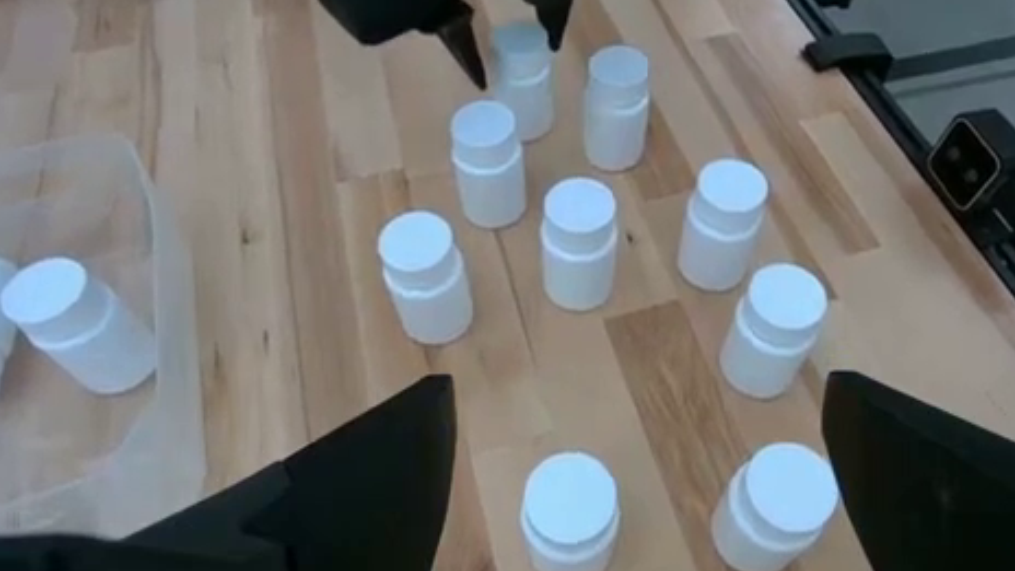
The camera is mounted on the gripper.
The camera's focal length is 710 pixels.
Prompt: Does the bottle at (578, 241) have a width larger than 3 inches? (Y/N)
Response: N

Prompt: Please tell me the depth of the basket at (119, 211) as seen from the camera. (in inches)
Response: 17.2 inches

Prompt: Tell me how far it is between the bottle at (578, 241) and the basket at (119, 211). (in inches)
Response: 11.8 inches

